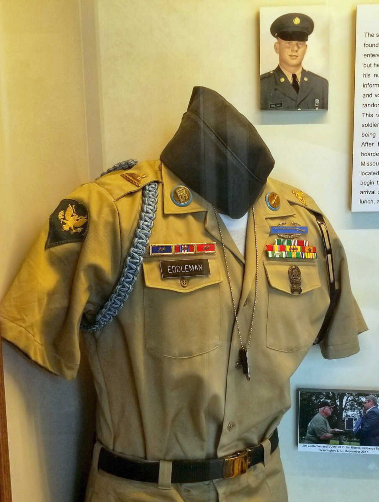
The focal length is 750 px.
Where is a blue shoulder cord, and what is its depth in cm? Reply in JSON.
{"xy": [131, 255], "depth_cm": 117.0}
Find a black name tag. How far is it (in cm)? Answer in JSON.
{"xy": [184, 268], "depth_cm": 119.2}
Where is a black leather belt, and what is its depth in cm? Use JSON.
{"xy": [186, 466], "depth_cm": 122.4}
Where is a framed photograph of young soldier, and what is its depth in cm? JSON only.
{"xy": [294, 58], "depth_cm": 121.8}
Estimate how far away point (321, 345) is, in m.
1.398
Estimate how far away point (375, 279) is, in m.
1.362
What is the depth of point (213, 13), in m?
1.195
